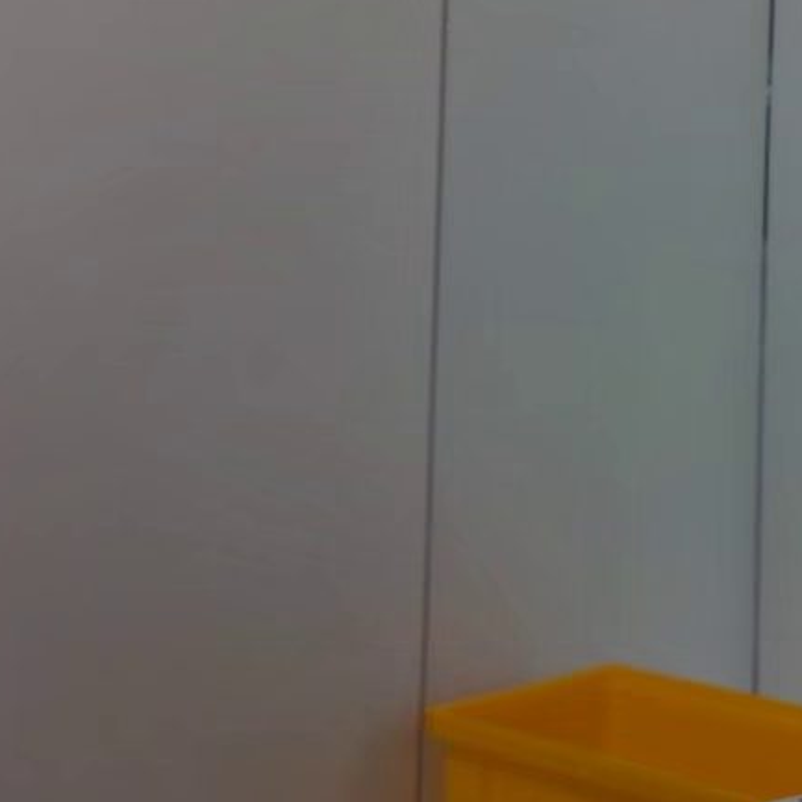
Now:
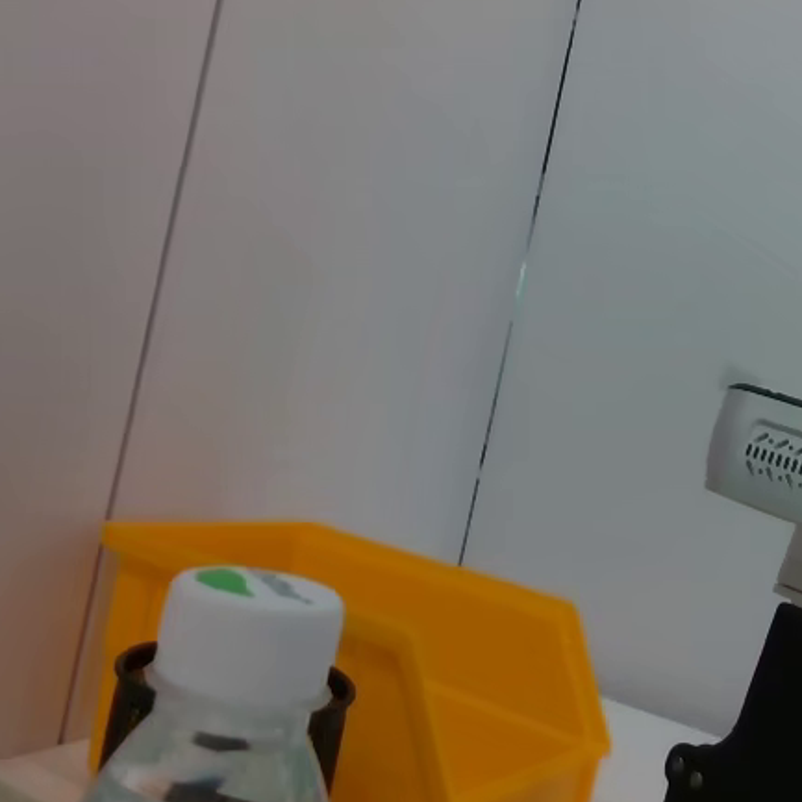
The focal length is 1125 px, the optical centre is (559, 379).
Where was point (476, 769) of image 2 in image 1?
out of view
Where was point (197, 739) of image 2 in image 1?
out of view
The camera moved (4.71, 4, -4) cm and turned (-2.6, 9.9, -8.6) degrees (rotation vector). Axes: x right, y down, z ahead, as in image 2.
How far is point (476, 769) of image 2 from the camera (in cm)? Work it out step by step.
In image 1: out of view, so can't triangulate
Depth by eye ~ 56.0 cm
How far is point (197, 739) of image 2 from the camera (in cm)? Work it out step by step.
In image 1: out of view, so can't triangulate
Depth by eye ~ 20.3 cm
